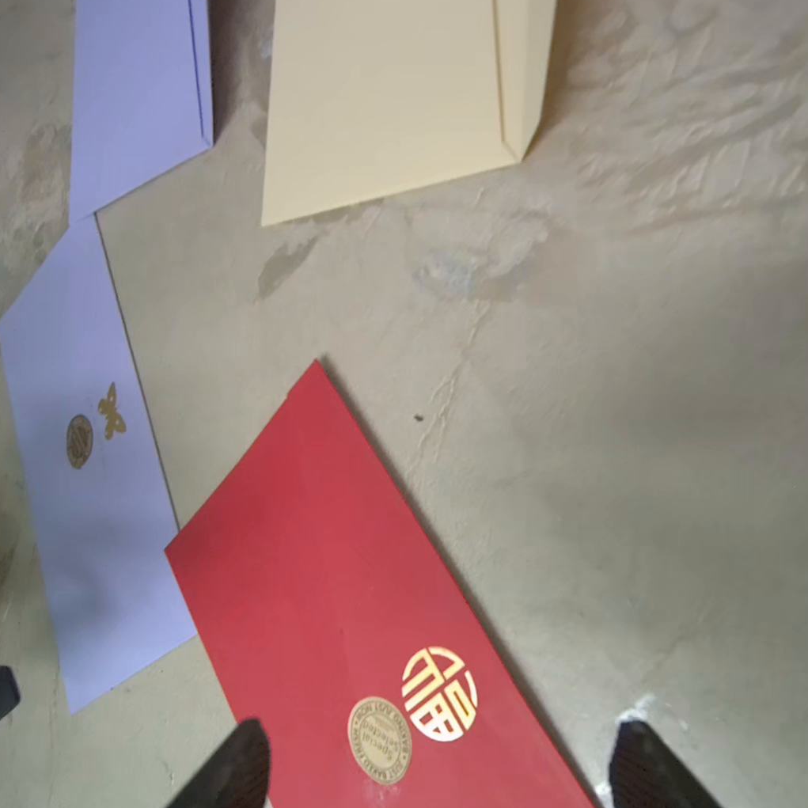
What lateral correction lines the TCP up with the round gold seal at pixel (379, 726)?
left 0.8 inches

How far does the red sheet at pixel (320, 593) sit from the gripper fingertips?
about 4.1 inches

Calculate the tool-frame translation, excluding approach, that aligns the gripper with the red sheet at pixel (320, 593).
left 1.7 inches; down 1.5 inches

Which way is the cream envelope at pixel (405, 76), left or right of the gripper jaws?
left

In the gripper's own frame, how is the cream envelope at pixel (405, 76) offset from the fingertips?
left 0.6 inches; up 4.6 inches; forward 6.2 inches

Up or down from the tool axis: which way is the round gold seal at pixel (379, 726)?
down

